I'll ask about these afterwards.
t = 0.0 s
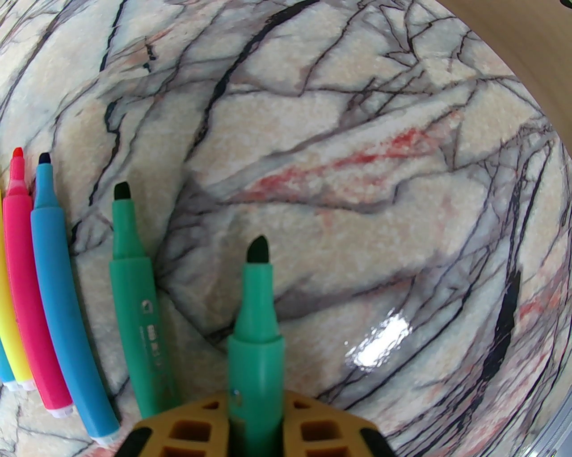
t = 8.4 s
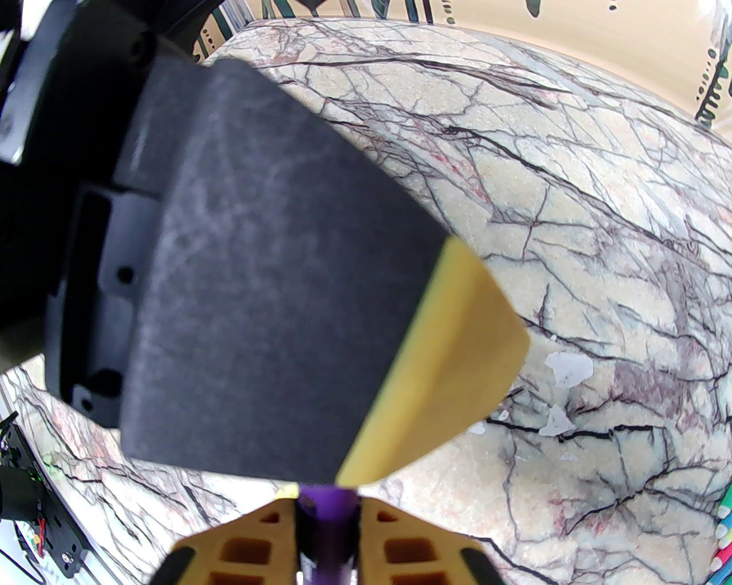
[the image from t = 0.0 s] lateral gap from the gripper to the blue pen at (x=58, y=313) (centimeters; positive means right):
-7.5
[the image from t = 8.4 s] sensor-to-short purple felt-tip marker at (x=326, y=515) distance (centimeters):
7.5
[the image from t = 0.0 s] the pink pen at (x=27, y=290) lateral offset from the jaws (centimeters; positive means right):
-9.4
